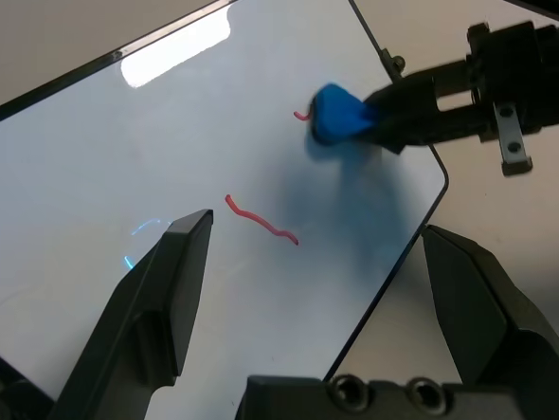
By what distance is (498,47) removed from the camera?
7.41 inches

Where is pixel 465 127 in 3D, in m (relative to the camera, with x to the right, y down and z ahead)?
(0.109, -0.048, 0.216)

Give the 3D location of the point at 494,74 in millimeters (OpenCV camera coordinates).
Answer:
(111, -70, 191)

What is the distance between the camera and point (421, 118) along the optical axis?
0.23 metres

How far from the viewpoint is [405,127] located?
0.777 ft

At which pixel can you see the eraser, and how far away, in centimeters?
[336,116], 25.5 centimeters

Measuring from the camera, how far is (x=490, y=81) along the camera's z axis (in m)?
0.19

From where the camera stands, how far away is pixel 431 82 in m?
0.23

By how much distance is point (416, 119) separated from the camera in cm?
23.2

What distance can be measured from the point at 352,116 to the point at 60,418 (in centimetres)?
23.4

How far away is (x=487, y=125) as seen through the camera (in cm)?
20.9

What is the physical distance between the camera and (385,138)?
0.25m
